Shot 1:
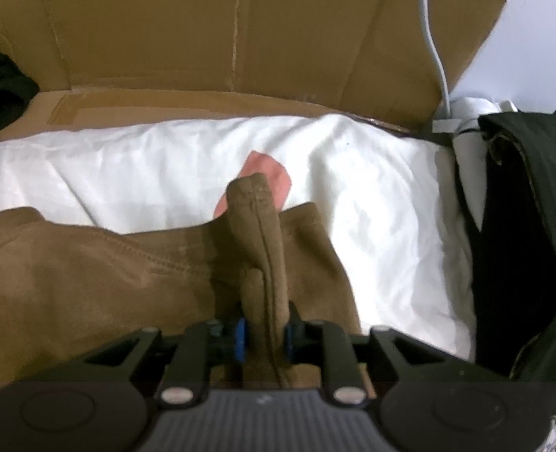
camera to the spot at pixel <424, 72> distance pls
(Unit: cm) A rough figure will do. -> approx. 23 cm
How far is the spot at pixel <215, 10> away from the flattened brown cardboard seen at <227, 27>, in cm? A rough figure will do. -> approx. 2 cm
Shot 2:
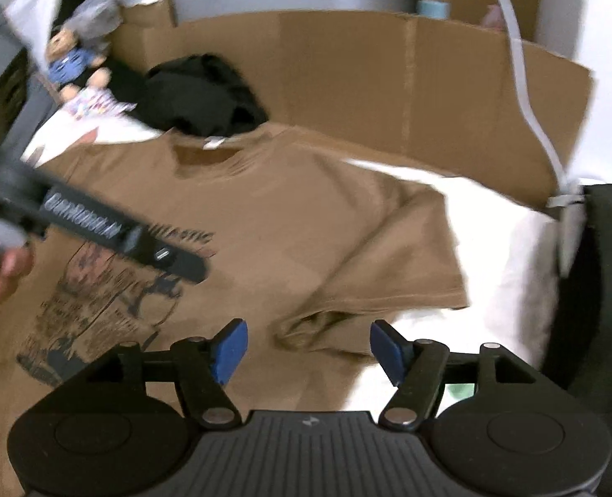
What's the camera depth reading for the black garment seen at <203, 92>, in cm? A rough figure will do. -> approx. 49 cm
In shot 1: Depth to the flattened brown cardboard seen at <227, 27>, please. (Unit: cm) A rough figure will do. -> approx. 22 cm
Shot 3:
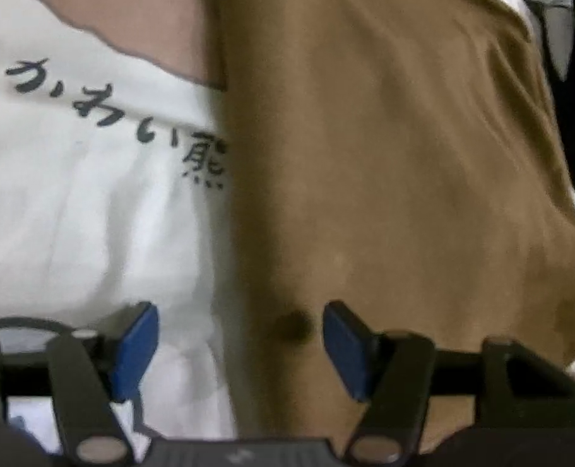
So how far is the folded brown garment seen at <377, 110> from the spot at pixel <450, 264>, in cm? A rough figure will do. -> approx. 8 cm
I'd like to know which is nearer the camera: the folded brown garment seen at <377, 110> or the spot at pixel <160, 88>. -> the spot at pixel <160, 88>
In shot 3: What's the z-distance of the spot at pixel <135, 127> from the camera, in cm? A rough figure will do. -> approx. 16 cm
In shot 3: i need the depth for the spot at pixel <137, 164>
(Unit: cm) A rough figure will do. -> approx. 16 cm
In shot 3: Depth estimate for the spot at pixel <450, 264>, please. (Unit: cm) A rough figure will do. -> approx. 22 cm
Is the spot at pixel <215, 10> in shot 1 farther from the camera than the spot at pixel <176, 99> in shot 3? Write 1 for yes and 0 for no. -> 1
